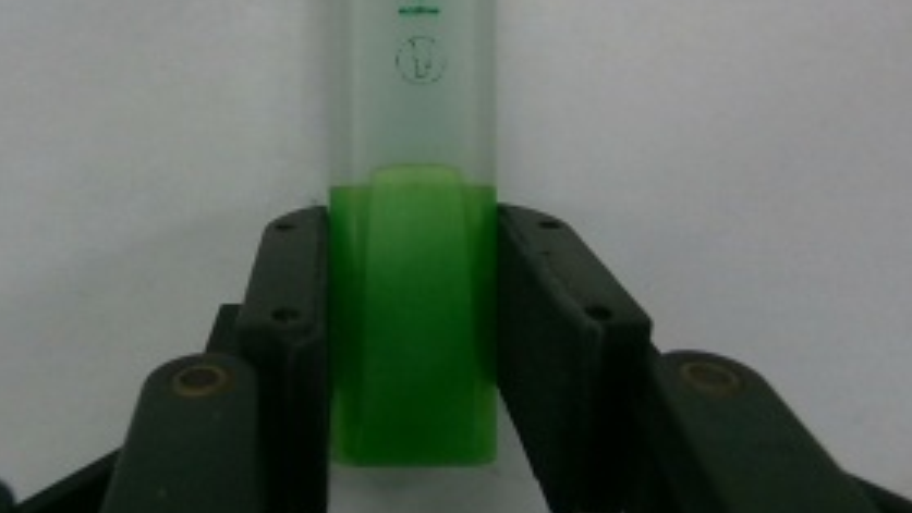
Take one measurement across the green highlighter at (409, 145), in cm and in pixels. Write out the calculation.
Physical span ~ 2.1 cm
Endpoints: (338, 145), (495, 145)
Apparent span = 495 - 338 = 157 px
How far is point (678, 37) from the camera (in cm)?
11.6
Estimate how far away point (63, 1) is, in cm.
11.2
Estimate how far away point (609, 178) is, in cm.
11.5
